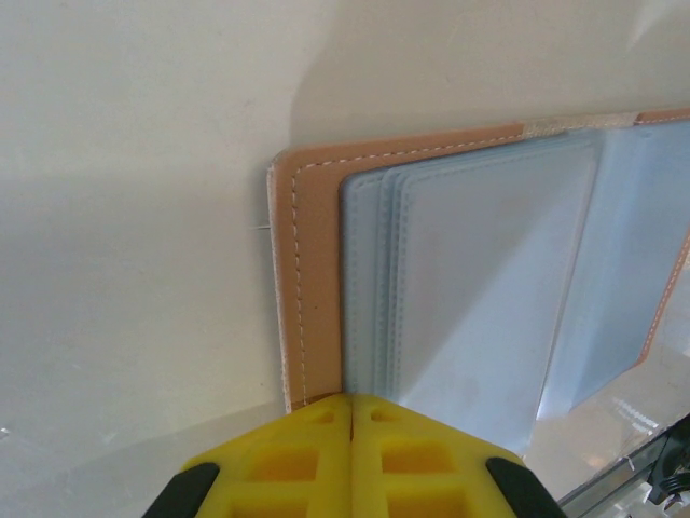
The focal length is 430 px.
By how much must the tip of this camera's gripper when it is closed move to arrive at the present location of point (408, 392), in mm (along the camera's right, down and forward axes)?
(13, -4, 4)

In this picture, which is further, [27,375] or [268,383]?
[268,383]

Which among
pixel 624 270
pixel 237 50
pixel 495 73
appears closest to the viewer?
pixel 237 50

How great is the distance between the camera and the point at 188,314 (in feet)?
0.239

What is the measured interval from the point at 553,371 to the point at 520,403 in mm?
18

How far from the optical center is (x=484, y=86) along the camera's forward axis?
0.086m

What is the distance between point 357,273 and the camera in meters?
0.078

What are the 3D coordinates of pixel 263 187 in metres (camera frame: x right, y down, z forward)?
(-0.014, -0.012, 0.071)

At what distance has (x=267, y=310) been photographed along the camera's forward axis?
0.080 m

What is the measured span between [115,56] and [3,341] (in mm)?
43

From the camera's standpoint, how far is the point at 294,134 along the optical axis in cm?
7.0

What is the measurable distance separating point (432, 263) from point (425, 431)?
31 mm

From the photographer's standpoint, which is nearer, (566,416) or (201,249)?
(201,249)

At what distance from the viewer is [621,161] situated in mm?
111

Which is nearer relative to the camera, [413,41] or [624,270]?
[413,41]

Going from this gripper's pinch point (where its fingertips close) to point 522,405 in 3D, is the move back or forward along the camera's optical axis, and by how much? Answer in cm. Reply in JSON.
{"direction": "forward", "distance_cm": 3.8}

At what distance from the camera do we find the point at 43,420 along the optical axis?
67mm

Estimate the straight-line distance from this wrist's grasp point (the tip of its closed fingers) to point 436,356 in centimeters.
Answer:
2.3

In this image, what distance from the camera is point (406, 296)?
0.279 feet

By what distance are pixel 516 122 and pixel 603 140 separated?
0.028 m

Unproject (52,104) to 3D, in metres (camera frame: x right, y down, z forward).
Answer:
(-0.037, -0.019, 0.053)

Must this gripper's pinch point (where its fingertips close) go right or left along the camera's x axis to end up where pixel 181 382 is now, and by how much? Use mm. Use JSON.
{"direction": "left", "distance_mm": 32}

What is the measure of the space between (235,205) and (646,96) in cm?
11.8

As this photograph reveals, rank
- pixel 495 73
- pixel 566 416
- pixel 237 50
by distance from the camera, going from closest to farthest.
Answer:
pixel 237 50 < pixel 495 73 < pixel 566 416

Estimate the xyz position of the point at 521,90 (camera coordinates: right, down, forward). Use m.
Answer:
(0.038, -0.037, 0.092)

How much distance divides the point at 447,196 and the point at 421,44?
0.091 ft

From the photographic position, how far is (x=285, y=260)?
72 mm
